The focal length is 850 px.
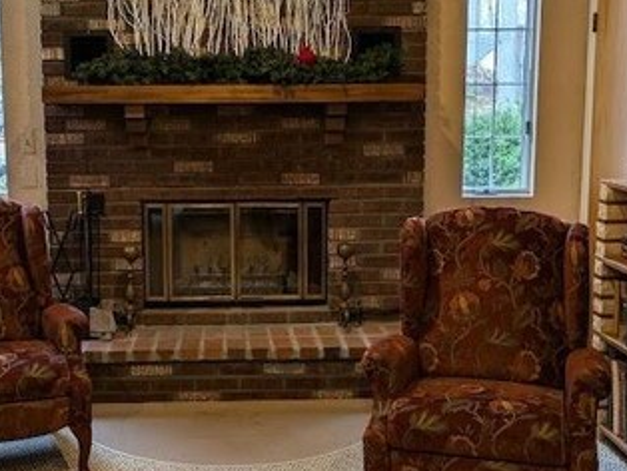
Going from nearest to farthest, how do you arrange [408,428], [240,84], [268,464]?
1. [408,428]
2. [268,464]
3. [240,84]

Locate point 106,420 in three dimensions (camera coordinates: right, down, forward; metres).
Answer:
(-0.91, 0.81, 3.66)

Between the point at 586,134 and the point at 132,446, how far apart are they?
279 cm

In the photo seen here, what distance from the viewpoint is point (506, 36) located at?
177 inches

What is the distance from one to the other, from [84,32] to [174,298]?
4.71 feet

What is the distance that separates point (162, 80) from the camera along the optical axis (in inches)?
159

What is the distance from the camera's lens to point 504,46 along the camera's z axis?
4506mm

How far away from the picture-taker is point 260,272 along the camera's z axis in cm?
448

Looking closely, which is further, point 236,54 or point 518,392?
point 236,54

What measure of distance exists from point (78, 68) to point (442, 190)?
6.51ft

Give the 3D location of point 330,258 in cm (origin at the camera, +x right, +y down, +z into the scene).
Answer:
(8, 12, 445)

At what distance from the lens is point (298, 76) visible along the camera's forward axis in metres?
4.05

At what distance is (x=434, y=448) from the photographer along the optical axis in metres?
2.56

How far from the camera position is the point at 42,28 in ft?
13.6

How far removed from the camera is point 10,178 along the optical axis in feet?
14.2

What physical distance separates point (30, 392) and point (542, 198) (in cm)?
289

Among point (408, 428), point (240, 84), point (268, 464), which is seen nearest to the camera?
point (408, 428)

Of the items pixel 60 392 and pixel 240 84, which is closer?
pixel 60 392

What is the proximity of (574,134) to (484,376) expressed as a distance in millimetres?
2125

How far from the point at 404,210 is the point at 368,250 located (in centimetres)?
28

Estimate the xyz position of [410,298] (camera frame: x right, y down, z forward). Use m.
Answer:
(0.33, 0.21, 2.93)

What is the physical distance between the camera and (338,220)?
4.43 metres
